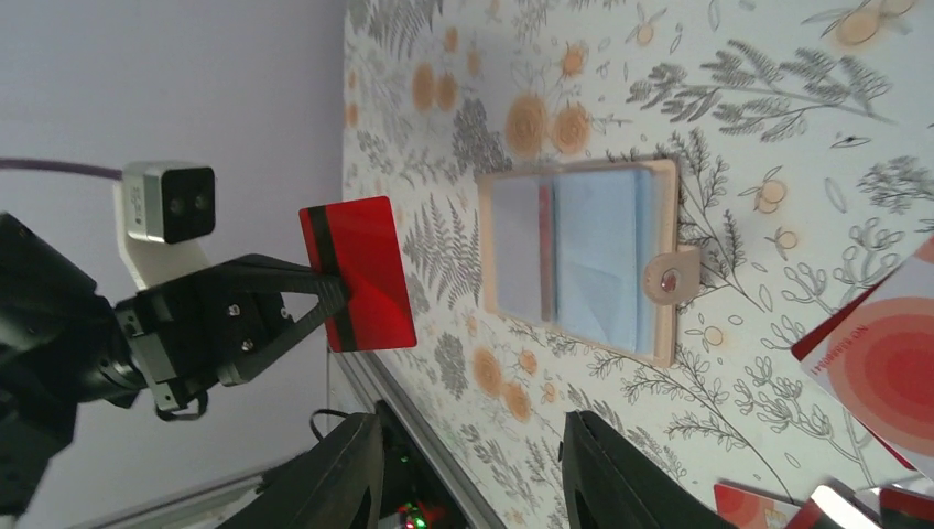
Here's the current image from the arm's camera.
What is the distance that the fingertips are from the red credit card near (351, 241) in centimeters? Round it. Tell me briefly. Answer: Around 18 cm to the red credit card near (351, 241).
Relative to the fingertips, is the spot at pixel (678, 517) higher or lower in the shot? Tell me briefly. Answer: The spot at pixel (678, 517) is lower in the shot.
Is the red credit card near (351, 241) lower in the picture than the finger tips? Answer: No.
